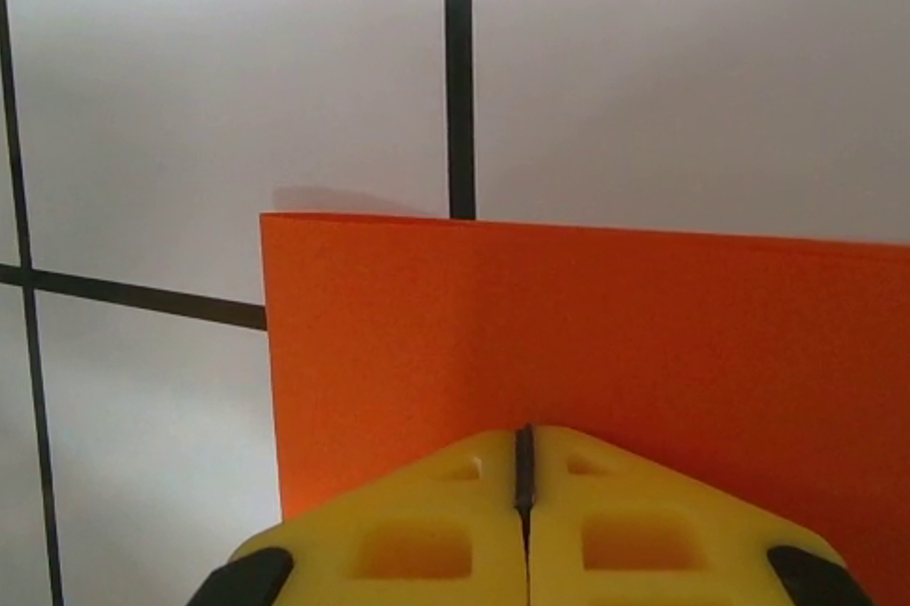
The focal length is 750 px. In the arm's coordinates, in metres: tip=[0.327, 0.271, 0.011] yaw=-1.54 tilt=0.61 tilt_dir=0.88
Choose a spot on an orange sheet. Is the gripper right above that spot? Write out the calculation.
Orange sheet: pixel (873, 394)
Going straight down, the gripper lands at: (535, 463)
Error right in the image ≈ 0.039 m
Error up in the image ≈ 0.014 m
Image right, in the arm's axes = (cos(yaw), sin(yaw)) = (cos(-1.54), sin(-1.54)) = (0.031, -1.000)
Image up, in the arm's axes = (-sin(yaw), cos(yaw)) = (1.000, 0.031)
Move = error right · image right + error up · image up = 0.039 · (0.031, -1.000) + 0.014 · (1.000, 0.031) = (0.015, -0.039) m
Goal = tip + move = (0.327, 0.271) + (0.015, -0.039) = (0.342, 0.232) m
Length of the move = √(0.015² + (-0.039)²) = 0.042 m
Lined up (within 0.02 m)? 0.042 ≥ 0.02, so no
